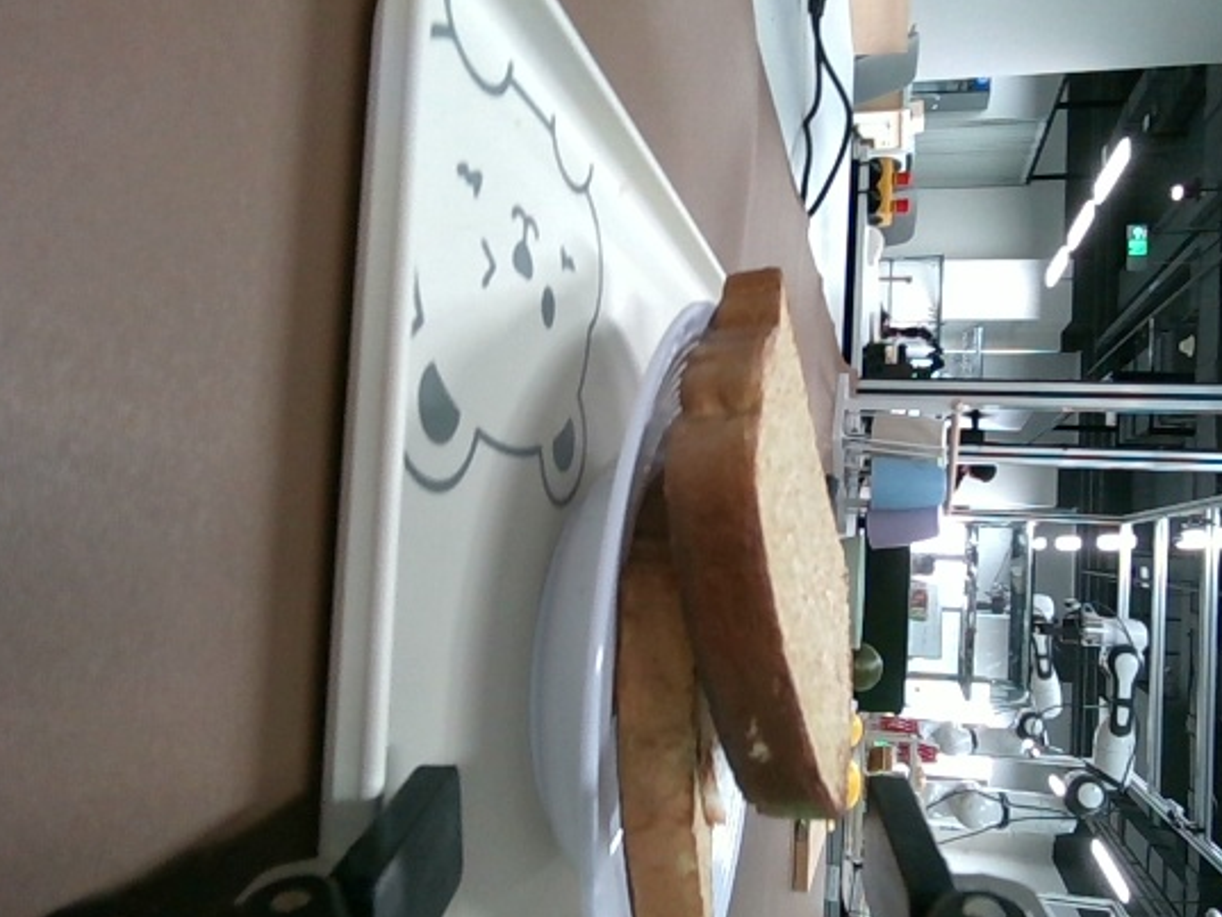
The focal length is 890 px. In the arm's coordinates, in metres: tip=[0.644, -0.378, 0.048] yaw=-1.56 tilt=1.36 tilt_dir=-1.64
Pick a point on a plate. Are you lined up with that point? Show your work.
Plate: pixel (588, 827)
Where the gripper would land, going straight down: (411, 809)
Gap right in the image ≈ 0.010 m
Gap up in the image ≈ -0.006 m
Image right, in the arm's axes = (cos(yaw), sin(yaw)) = (cos(-1.56), sin(-1.56)) = (0.011, -1.000)
Image up, in the arm's axes = (-sin(yaw), cos(yaw)) = (1.000, 0.011)
Move = gap right × image right + gap up × image up = 0.010 × (0.011, -1.000) + (-0.006) × (1.000, 0.011) = (-0.006, -0.010) m
Target = tip + move = (0.644, -0.378) + (-0.006, -0.010) = (0.638, -0.388) m
Length of the move = √((-0.006)² + (-0.010)²) = 0.012 m
Lined up (within 0.02 m)? 0.012 < 0.02, so yes
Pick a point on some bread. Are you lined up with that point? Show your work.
Bread: pixel (665, 747)
Where the gripper would land, going straight down: (411, 809)
Gap right in the image ≈ 0.032 m
Gap up in the image ≈ 0.002 m
Image right, in the arm's axes = (cos(yaw), sin(yaw)) = (cos(-1.56), sin(-1.56)) = (0.011, -1.000)
Image up, in the arm's axes = (-sin(yaw), cos(yaw)) = (1.000, 0.011)
Move = gap right × image right + gap up × image up = 0.032 × (0.011, -1.000) + 0.002 × (1.000, 0.011) = (0.002, -0.032) m
Target = tip + move = (0.644, -0.378) + (0.002, -0.032) = (0.646, -0.410) m
Length of the move = √(0.002² + (-0.032)²) = 0.032 m
Lined up (within 0.02 m)? 0.032 ≥ 0.02, so no
